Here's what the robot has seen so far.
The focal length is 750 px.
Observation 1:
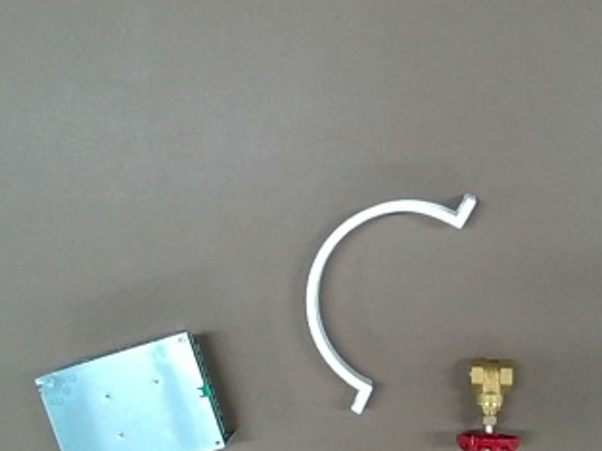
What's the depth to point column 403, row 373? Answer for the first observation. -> ~61.6 centimeters
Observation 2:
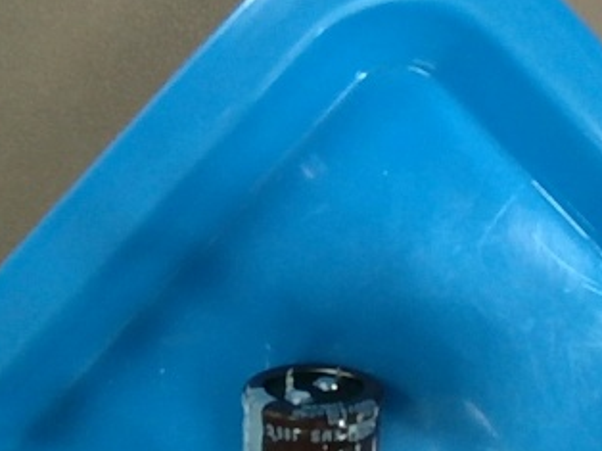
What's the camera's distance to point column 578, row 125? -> ~13.5 centimeters
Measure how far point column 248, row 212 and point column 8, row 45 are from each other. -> ~6.2 centimeters
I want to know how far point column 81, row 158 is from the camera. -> ~17.2 centimeters
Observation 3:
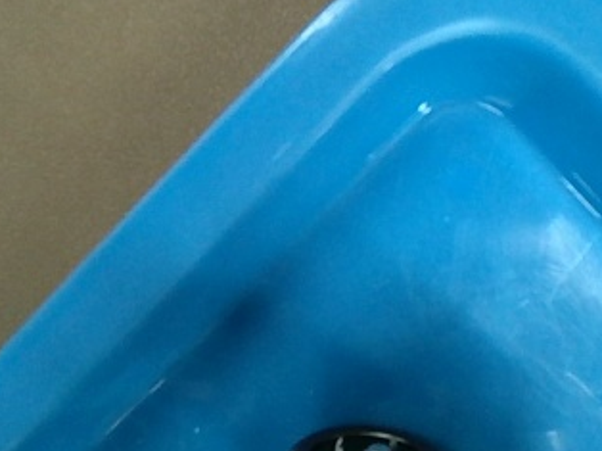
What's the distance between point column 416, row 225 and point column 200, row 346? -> ~5.1 centimeters
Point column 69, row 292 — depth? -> ~12.6 centimeters
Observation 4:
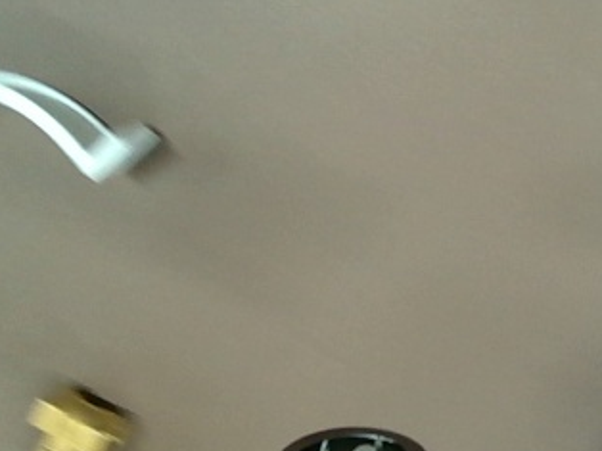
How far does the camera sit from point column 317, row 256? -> ~33.0 centimeters
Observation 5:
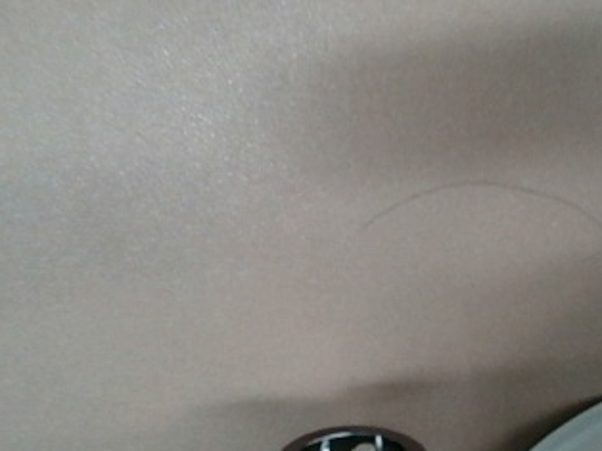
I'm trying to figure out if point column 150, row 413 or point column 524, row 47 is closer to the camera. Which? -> point column 524, row 47
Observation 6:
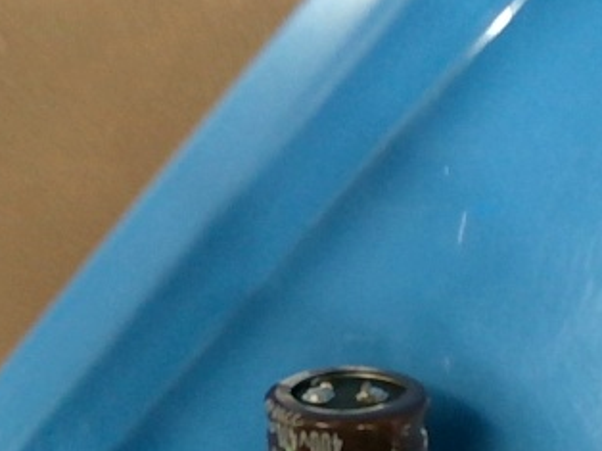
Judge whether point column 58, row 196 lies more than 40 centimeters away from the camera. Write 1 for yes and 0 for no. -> 0
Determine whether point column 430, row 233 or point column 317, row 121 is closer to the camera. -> point column 317, row 121
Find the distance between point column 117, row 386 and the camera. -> ~15.9 centimeters
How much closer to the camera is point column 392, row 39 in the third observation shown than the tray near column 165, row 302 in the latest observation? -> 3.3 centimeters
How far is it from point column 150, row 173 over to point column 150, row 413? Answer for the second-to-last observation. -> ~6.2 centimeters
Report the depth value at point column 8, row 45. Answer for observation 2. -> ~17.0 centimeters
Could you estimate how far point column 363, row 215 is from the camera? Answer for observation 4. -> ~32.0 centimeters
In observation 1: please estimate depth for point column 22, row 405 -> ~66.3 centimeters
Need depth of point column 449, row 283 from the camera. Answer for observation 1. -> ~60.7 centimeters
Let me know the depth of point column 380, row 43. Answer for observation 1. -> ~60.6 centimeters
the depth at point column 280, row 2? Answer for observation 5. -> ~17.2 centimeters
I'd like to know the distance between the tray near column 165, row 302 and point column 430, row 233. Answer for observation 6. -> ~5.5 centimeters
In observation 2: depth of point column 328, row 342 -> ~17.3 centimeters
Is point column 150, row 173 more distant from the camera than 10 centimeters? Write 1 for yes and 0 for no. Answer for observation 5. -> 1
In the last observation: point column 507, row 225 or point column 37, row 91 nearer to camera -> point column 507, row 225
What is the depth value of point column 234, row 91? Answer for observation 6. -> ~13.4 centimeters
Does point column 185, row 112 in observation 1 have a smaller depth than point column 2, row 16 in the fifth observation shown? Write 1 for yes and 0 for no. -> 0
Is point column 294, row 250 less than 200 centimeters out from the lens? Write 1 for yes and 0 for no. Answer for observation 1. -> 1
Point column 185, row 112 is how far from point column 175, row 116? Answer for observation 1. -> ~0.9 centimeters
